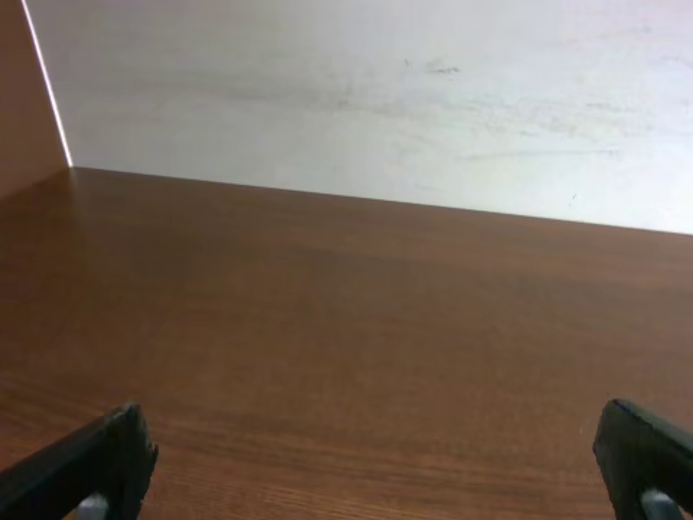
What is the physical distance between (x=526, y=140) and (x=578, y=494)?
0.417 meters

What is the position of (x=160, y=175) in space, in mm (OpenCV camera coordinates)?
(-266, -122, 696)

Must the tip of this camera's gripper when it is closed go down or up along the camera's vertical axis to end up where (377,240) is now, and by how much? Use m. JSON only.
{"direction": "up", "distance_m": 0.056}

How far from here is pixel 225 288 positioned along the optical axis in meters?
0.443

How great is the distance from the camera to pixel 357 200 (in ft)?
2.074

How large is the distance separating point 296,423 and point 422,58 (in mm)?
429

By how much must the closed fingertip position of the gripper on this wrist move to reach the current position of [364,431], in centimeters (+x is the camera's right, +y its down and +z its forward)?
(0.6, 7.6, 20.6)

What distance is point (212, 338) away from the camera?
0.380 meters

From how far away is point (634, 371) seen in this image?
13.63 inches

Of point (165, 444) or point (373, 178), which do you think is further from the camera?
point (373, 178)

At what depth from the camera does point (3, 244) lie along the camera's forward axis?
509mm

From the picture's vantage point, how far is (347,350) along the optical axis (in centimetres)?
36.8

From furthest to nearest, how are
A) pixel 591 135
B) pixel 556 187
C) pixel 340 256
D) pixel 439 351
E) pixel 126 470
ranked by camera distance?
pixel 556 187
pixel 591 135
pixel 340 256
pixel 439 351
pixel 126 470

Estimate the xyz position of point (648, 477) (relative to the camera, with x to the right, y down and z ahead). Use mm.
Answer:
(51, 37, 75)

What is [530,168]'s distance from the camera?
569 mm

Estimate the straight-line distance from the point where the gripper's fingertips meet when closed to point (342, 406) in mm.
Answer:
232

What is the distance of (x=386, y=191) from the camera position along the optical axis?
2.062 ft

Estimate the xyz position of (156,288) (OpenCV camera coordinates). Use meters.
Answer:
(-0.173, 0.026, 0.442)

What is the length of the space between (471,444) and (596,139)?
1.373 ft

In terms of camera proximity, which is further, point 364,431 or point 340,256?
point 340,256

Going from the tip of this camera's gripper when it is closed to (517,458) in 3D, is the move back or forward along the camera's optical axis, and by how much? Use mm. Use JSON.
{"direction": "forward", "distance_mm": 186}

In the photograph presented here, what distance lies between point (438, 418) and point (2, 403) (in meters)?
0.287

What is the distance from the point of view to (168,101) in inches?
25.10

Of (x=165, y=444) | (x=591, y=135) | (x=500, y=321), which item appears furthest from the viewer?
(x=591, y=135)

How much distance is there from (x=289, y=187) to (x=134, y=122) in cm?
23.0

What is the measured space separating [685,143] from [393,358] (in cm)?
44.3

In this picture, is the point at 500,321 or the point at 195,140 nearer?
the point at 500,321
